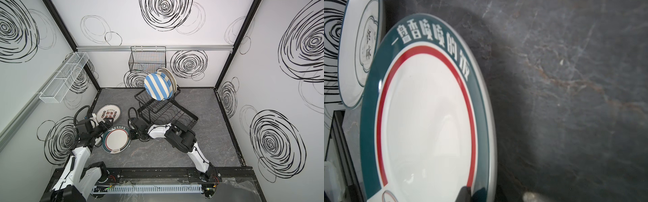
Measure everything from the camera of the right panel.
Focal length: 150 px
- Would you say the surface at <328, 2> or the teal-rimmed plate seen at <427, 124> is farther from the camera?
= surface at <328, 2>
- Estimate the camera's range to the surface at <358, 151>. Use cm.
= 26
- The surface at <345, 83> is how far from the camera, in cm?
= 27
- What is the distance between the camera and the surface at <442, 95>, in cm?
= 12
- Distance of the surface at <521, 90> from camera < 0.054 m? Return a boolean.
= False
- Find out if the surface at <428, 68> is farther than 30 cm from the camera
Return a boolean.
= False
